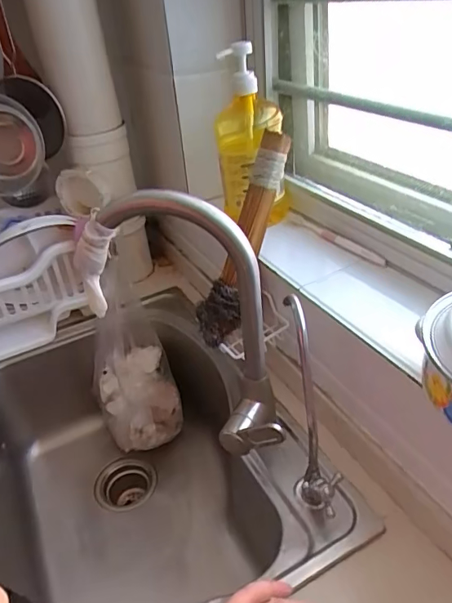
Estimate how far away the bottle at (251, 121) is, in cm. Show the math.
Edge pixels: (225, 49), (237, 222)
Actual span across the view ≈ 25.9 cm
Span in pixels = √((237 − 225)² + (222 − 49)²) = 173 px
Focal length ≈ 470 px
Distance = focal length × actual span ÷ span in pixels = 470 × 25.9 ÷ 173 = 70.4 cm
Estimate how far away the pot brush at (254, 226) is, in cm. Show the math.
Edge pixels: (272, 131), (209, 346)
Actual span across the view ≈ 31.9 cm
Span in pixels = √((272 − 209)² + (346 − 131)²) = 224 px
Distance = focal length × actual span ÷ span in pixels = 470 × 31.9 ÷ 224 = 66.9 cm
